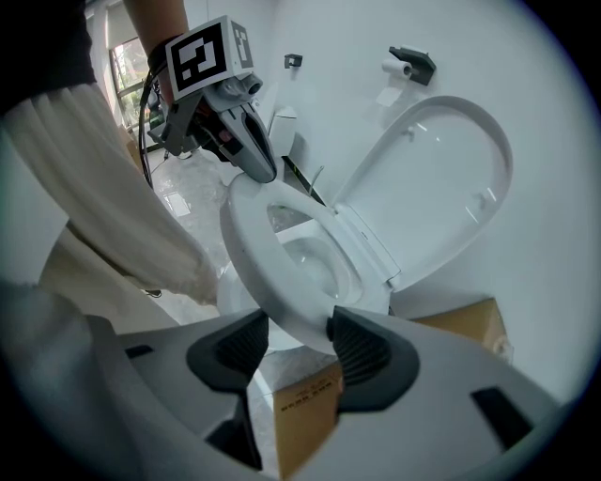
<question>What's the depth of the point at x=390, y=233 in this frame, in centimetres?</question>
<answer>40.7</answer>
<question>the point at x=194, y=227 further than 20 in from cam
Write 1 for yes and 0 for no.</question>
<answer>1</answer>
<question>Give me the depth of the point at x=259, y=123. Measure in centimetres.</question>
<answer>16.0</answer>
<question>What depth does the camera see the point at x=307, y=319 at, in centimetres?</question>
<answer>8.8</answer>
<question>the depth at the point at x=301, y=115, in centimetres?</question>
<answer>97.4</answer>
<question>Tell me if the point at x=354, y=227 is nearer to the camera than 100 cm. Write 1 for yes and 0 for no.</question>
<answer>1</answer>
